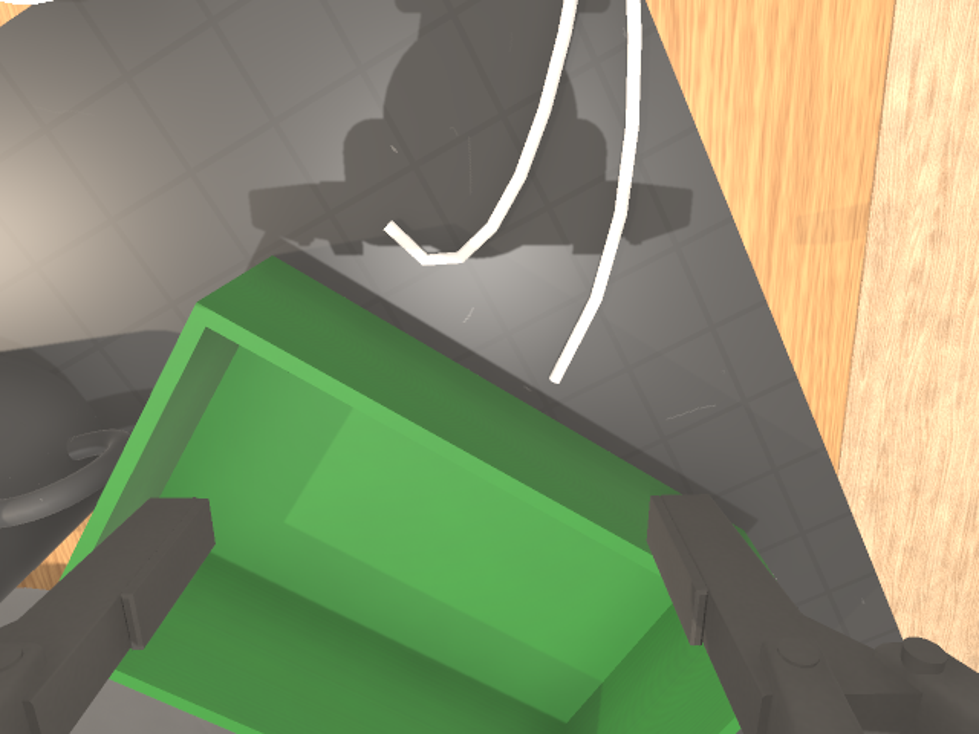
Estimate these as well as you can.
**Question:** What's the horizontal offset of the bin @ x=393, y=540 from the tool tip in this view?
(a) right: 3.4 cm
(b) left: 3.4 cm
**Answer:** (b) left: 3.4 cm

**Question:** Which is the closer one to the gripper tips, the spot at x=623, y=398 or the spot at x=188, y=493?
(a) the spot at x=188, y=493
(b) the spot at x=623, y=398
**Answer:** (b) the spot at x=623, y=398

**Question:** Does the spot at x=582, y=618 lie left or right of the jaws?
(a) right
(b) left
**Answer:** (a) right

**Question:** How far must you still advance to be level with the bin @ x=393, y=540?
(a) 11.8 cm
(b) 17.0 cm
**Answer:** (b) 17.0 cm

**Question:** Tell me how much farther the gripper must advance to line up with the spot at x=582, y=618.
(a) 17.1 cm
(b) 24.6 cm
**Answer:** (a) 17.1 cm

